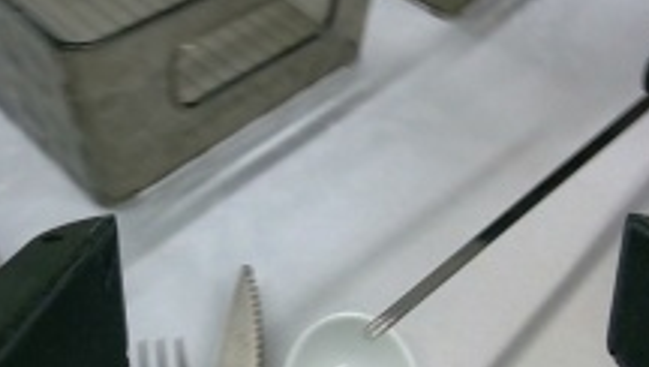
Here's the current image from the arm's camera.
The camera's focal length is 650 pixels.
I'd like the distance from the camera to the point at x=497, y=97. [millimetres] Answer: 317
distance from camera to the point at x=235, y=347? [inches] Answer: 8.0
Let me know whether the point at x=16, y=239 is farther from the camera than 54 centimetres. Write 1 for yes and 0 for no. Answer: 0
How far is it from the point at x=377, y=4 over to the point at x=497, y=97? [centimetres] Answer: 8.6
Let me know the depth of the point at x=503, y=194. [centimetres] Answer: 27.6
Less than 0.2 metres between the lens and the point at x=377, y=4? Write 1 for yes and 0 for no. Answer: 0
